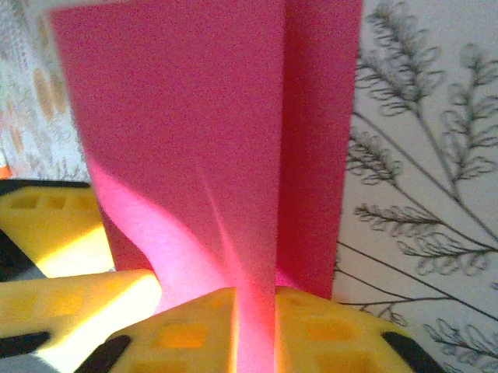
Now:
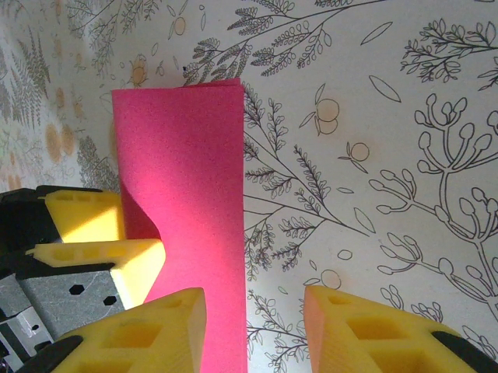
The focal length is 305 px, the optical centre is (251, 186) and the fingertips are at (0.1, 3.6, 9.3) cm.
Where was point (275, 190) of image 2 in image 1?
[433, 262]
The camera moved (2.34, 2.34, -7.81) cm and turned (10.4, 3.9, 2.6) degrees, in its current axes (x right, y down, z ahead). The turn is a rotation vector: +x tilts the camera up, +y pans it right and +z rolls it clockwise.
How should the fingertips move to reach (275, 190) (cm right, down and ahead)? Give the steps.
In image 1: (433, 262)
Lens distortion: small
Without the rotation = (433, 262) rotated by (-10.4, -3.9, -2.6) degrees = (420, 312)
Parallax in x = 420 − 275 = 145 px
Pixels from centre = 420 − 251 = 169 px
Depth = (focal length × move right − pixels from centre × move ahead) ÷ parallax = (305 × 2.34 − 169 × (-7.81)) ÷ 145 = (713.7 − (-1319.89)) ÷ 145 = 2033.59 ÷ 145 = 14.0 cm
Right of the camera = (x − centre x) × depth ÷ focal length = (275 − 251) × 14.0 ÷ 305 = 1.1 cm
Down from the camera = (y − centre y) × depth ÷ focal length = (190 − 186) × 14.0 ÷ 305 = 0.2 cm
Offset = (right, down, depth) − fingertips = (1.1, 0.2, 14.0) − (0.1, 3.6, 9.3) = (1.0, -3.4, 4.7) cm
Would closing now pinch that exact spot? no
